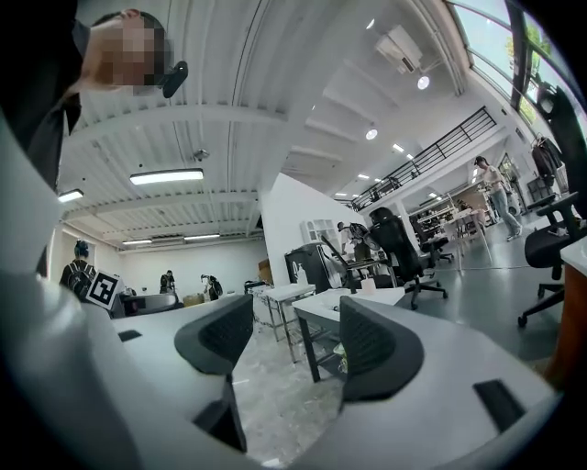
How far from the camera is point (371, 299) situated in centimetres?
68.1

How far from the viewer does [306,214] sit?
3.992 metres

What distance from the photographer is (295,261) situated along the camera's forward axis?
2.290 m

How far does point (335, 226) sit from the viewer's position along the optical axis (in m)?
4.069

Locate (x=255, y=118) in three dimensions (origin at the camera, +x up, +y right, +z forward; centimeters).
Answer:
(127.5, -43.2, 130.8)

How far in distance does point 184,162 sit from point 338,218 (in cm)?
425.5

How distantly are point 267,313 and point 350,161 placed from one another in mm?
7908

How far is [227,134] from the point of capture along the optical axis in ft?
5.113

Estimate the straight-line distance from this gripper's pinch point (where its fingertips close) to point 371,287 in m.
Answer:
0.874

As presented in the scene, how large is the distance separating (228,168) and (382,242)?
259.0 cm

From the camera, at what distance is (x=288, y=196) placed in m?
3.924

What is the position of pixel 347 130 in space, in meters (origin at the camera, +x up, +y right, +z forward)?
(4.670, 2.520, 5.454)

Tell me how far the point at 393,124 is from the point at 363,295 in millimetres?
7257

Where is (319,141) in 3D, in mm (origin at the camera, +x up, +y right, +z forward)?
(4339, 1288, 6070)

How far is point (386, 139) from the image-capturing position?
4.939 meters

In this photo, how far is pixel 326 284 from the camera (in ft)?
6.726

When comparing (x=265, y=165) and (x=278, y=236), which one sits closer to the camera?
(x=265, y=165)

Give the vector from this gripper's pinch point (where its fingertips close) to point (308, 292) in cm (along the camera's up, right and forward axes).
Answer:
(-64.8, 18.1, 138.9)

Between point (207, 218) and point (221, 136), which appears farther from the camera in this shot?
point (207, 218)

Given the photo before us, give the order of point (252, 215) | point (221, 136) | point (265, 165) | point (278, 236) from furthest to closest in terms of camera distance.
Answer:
point (252, 215)
point (278, 236)
point (265, 165)
point (221, 136)

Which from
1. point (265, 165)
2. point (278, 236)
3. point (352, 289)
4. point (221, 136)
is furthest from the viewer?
point (278, 236)

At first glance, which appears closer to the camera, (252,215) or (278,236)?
(278,236)

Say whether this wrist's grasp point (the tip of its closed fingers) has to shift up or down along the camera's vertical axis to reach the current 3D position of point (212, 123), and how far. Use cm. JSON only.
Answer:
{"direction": "up", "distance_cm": 138.6}

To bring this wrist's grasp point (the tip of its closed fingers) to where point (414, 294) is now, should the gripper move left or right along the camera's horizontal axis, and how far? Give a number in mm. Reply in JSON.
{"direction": "right", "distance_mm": 1333}

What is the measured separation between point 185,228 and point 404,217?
8143mm

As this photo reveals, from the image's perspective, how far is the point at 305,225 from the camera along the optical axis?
364.0cm

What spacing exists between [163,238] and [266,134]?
502.0 centimetres
